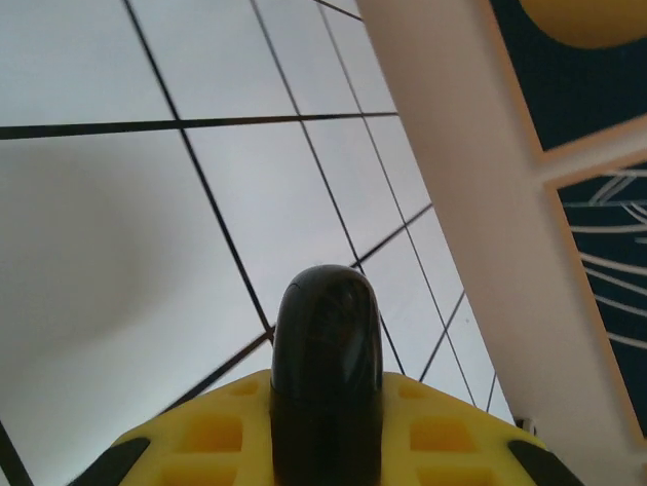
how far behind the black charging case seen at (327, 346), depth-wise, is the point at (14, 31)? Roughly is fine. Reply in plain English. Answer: Roughly 60 mm farther from the camera.
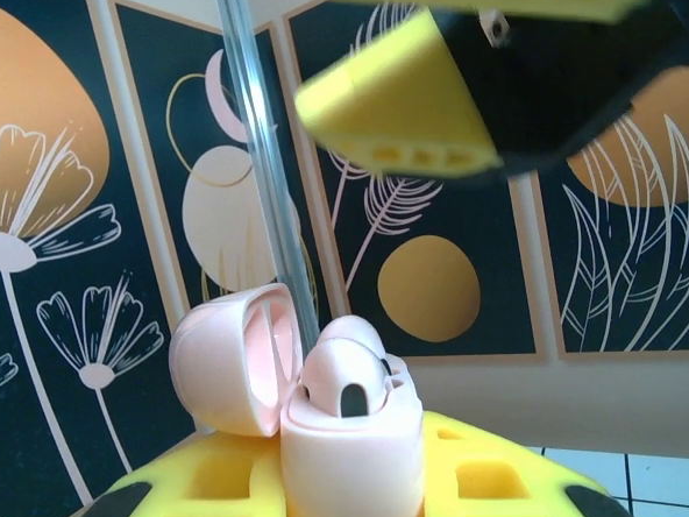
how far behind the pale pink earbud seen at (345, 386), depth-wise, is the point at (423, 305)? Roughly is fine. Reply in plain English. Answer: Roughly 705 mm farther from the camera.
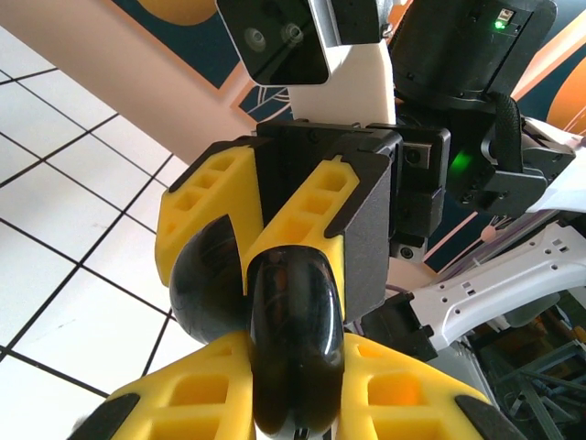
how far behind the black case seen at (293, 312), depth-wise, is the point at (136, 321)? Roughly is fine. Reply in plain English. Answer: Roughly 277 mm farther from the camera.
